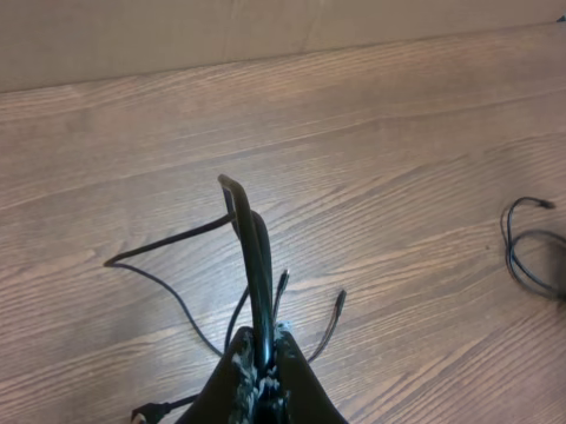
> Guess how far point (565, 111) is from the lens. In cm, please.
80.6 cm.
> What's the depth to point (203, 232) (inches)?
20.7 in.
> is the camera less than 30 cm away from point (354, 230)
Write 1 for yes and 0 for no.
0
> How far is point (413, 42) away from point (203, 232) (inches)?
22.3 in.
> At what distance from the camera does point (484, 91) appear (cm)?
76.5 cm.
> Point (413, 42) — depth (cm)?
76.2 cm.
